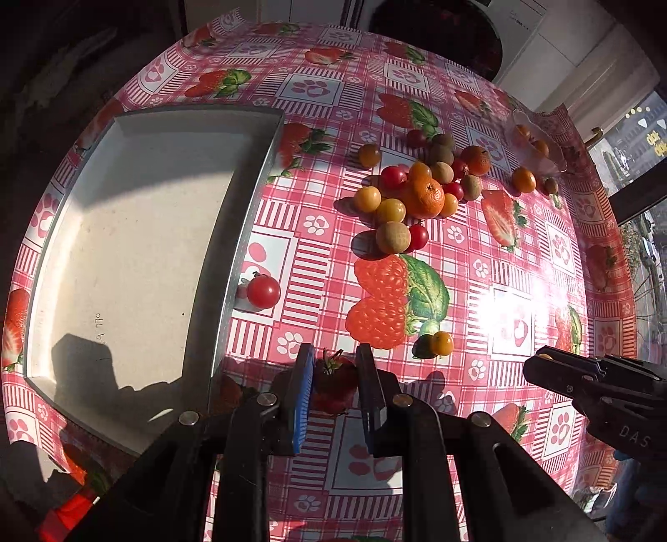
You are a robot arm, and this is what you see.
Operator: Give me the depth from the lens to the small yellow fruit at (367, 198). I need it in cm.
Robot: 20.0 cm
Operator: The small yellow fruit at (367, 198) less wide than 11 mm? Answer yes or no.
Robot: no
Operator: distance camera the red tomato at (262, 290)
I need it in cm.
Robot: 16.6 cm
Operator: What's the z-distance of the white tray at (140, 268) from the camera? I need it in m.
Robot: 0.167 m
